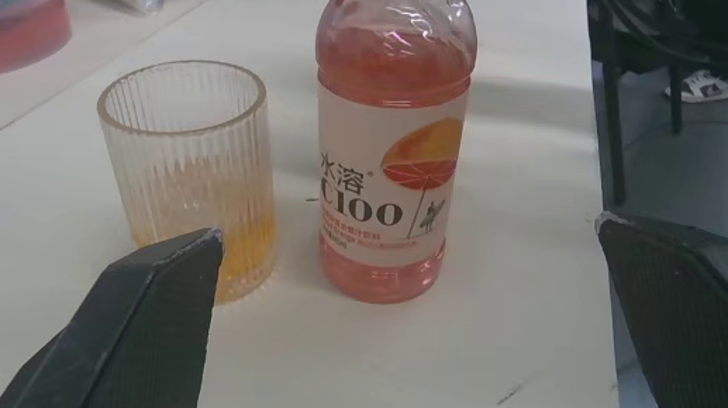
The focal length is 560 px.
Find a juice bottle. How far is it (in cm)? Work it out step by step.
Location: (396, 34)
Opposite edges: (318, 77), (469, 77)
Apparent size = 469 - 318 = 151 px
True size ≈ 5.6 cm
Distance = focal length * true size / apparent size = 560 * 5.6 / 151 = 20.8 cm
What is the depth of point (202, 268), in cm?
9.0
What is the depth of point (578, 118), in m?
0.40
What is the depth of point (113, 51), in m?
0.48
